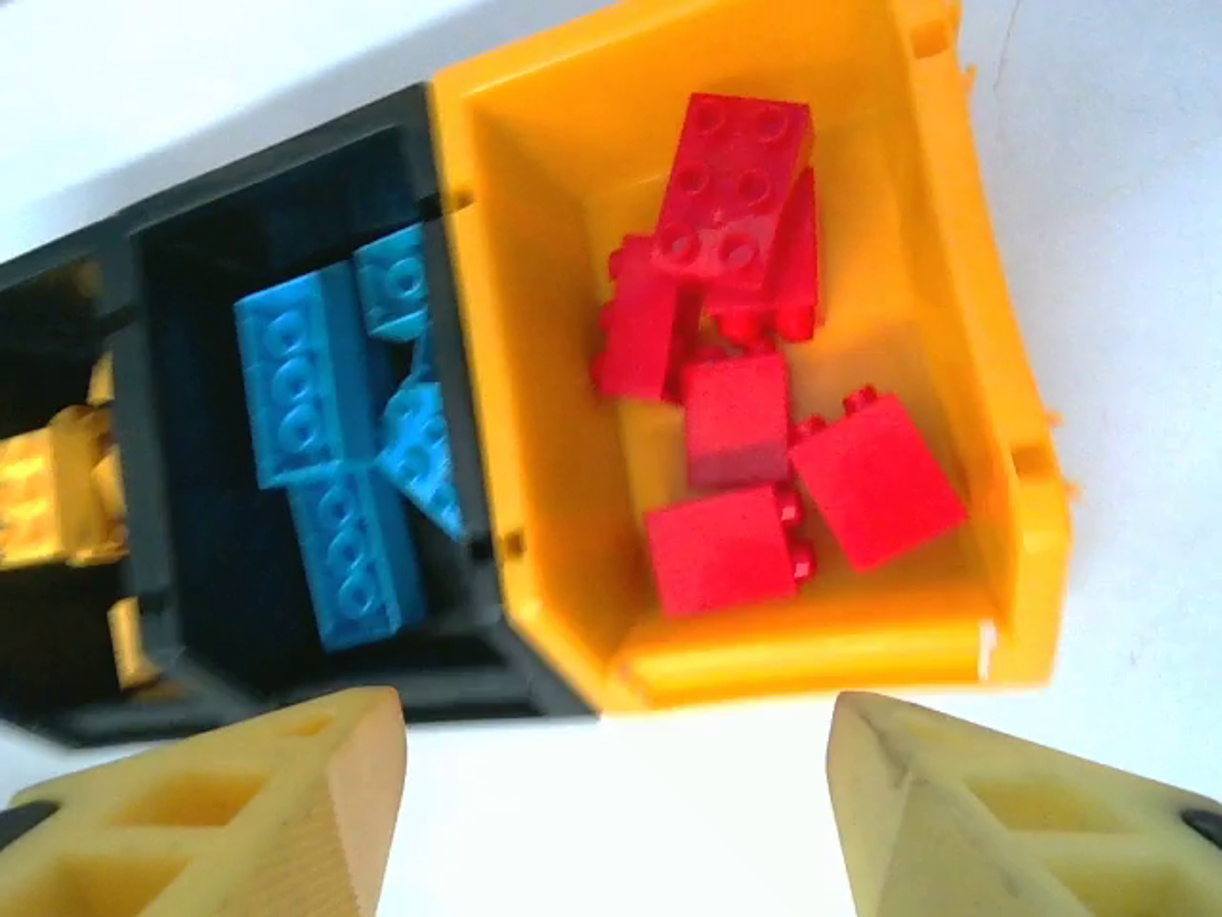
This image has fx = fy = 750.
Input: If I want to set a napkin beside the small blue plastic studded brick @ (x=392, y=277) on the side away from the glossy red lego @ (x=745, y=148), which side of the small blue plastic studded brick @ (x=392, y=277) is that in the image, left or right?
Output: left
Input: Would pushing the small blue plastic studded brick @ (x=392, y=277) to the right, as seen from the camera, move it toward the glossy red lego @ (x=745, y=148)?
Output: yes
